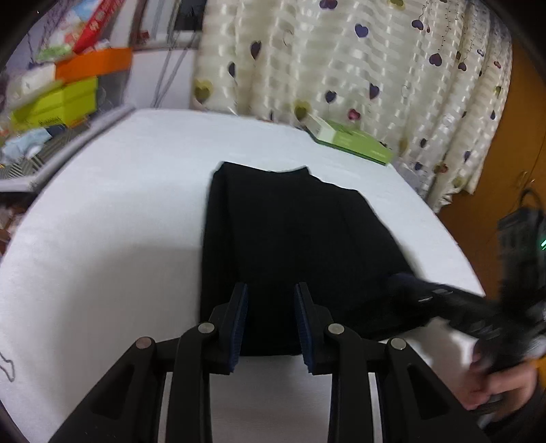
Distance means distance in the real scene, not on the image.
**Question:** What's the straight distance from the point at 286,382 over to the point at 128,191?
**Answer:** approximately 24.2 cm

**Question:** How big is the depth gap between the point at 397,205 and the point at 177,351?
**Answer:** approximately 29.0 cm

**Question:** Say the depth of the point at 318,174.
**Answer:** approximately 33.3 cm

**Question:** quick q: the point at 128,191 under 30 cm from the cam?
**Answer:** yep

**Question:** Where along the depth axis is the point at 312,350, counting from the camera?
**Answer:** approximately 7.1 cm

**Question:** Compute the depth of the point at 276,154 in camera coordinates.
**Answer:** approximately 34.8 cm

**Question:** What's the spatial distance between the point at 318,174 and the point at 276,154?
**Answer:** approximately 8.1 cm

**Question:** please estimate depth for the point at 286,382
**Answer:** approximately 11.5 cm

